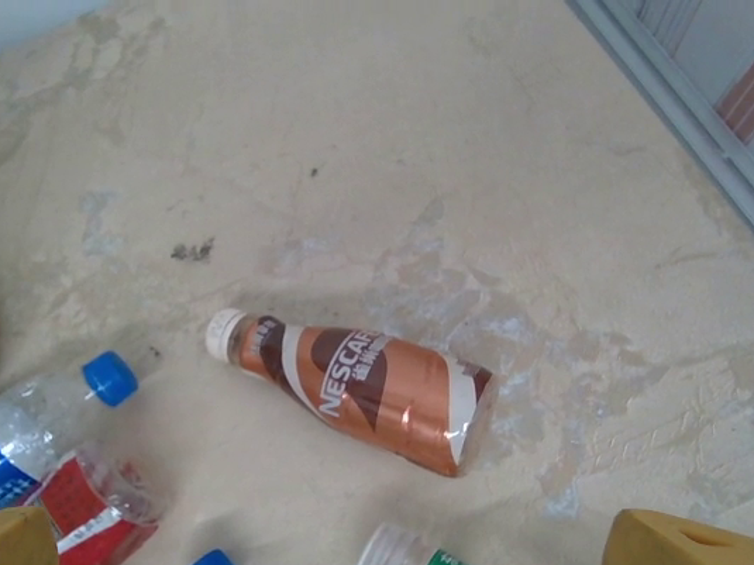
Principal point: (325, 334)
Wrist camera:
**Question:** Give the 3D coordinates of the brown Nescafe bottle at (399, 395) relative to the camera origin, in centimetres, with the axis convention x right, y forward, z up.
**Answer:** [3.5, 26.4, -2.9]

